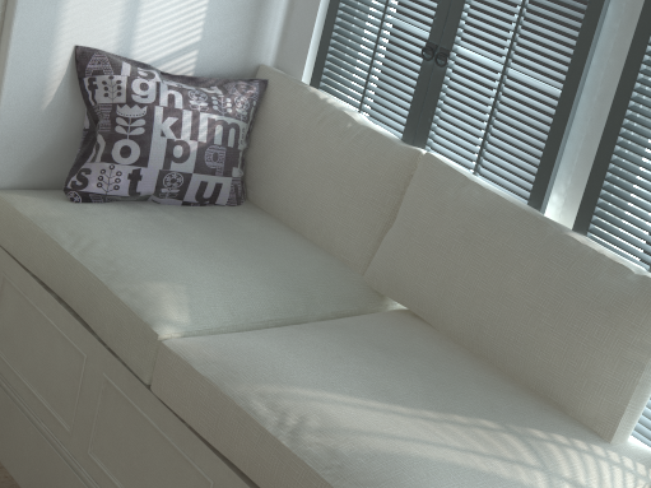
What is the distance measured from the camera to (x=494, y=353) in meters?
2.42

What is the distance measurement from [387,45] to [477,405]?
1.03 m

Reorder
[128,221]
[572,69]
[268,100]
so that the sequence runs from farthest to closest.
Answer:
[268,100] > [128,221] > [572,69]

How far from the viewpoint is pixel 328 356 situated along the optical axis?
91.3 inches

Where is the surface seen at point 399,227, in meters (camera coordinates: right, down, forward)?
(0.18, -0.04, 2.67)

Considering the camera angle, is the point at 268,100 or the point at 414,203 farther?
the point at 268,100

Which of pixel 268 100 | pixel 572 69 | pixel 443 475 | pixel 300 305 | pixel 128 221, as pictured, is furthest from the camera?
pixel 268 100

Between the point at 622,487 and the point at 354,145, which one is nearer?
the point at 622,487

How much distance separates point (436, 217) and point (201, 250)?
55cm

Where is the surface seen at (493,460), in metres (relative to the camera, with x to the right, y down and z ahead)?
(0.31, 0.39, 2.06)

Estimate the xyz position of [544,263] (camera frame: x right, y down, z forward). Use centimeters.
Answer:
(46, 4, 237)

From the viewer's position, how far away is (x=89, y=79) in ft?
9.24

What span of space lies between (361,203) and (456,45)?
0.45 m

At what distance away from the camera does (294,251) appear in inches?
109

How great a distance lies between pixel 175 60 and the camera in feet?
9.82

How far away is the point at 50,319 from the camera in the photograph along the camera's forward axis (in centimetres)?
266

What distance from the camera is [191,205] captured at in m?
2.93

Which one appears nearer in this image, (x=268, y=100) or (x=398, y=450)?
(x=398, y=450)

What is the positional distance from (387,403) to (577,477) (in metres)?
0.38

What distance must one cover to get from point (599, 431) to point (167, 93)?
4.43 ft

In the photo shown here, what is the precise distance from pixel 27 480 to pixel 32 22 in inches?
42.3

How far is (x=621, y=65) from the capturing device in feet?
7.78

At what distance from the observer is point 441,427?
213 cm
